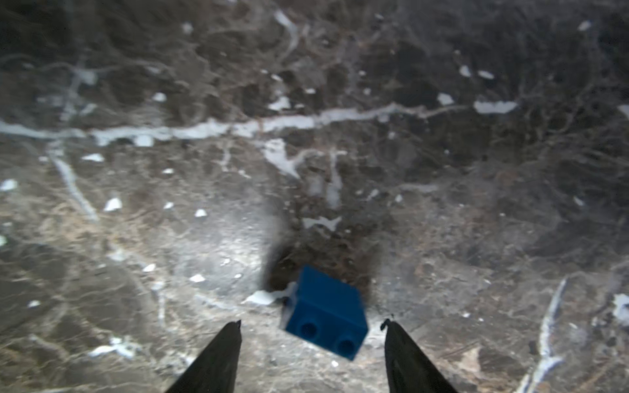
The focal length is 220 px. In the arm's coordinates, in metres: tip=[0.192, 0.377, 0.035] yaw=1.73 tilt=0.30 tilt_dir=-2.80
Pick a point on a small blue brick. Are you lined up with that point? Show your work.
Small blue brick: pixel (324, 311)
Going straight down, the gripper lands at: (312, 327)
Offset right in the picture ≈ 0.005 m
Offset up in the picture ≈ 0.009 m
Picture right, in the arm's axes = (cos(yaw), sin(yaw)) = (cos(1.73), sin(1.73)) = (-0.159, 0.987)
Picture up, in the arm's axes = (-sin(yaw), cos(yaw)) = (-0.987, -0.159)
Move = offset right * picture right + offset up * picture up = 0.005 * (-0.159, 0.987) + 0.009 * (-0.987, -0.159) = (-0.010, 0.004) m
New position = tip + move = (0.192, 0.377) + (-0.010, 0.004) = (0.182, 0.381) m
Length of the move = sqrt((-0.010)^2 + 0.004^2) = 0.011 m
Lined up (within 0.02 m)? 0.011 < 0.02, so yes
